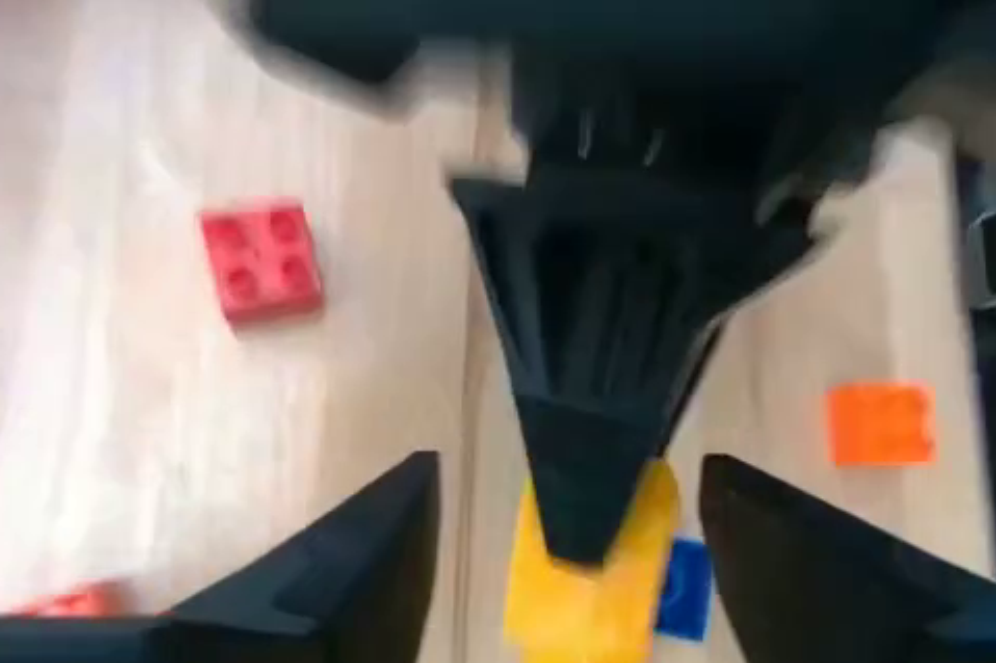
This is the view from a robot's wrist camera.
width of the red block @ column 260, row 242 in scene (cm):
3.0
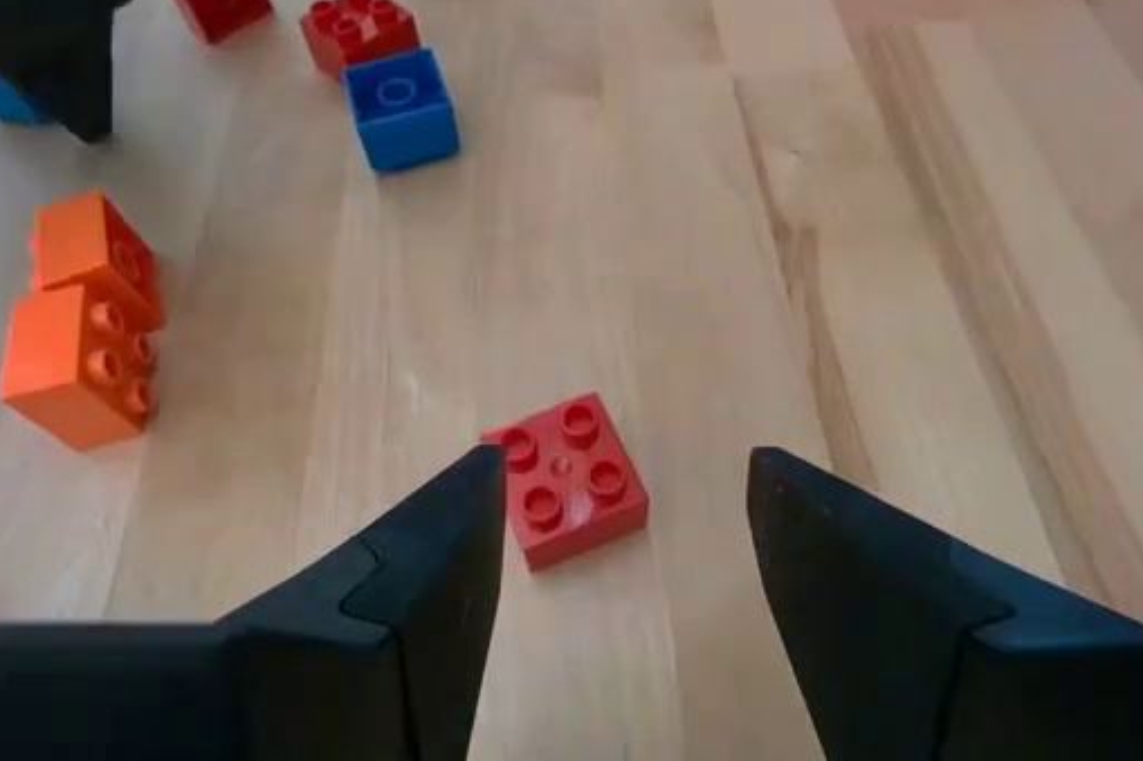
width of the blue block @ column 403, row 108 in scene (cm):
3.2
